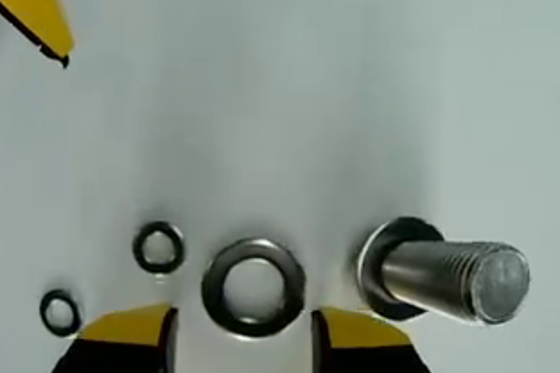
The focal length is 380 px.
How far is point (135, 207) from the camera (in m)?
0.131
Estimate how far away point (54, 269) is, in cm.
12.7
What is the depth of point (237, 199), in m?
0.130
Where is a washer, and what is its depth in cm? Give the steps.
Pixel: (246, 250)
Endpoints: (201, 288), (304, 288)
Apparent span = 304 - 201 = 103 px
True span ≈ 3.5 cm
Depth = focal length × true span / apparent span = 380 × 3.5 / 103 = 12.9 cm
